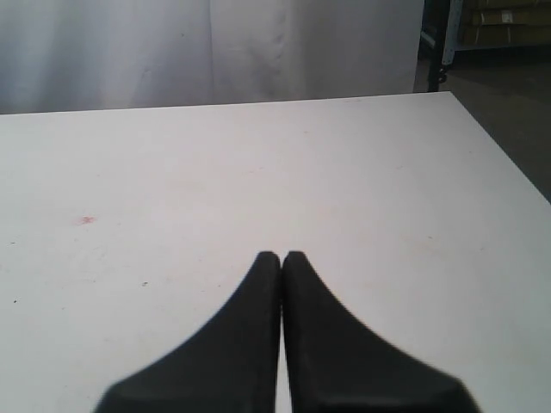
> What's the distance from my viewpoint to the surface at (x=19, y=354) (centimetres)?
The surface at (x=19, y=354) sits about 32 cm away.
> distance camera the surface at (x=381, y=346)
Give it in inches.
It's 3 in away.
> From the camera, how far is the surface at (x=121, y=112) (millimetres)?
Maybe 683 mm.
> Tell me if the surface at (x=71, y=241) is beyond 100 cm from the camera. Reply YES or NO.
NO
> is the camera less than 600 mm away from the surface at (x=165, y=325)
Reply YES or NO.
YES
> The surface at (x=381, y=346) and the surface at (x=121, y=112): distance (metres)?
It's about 0.68 m.
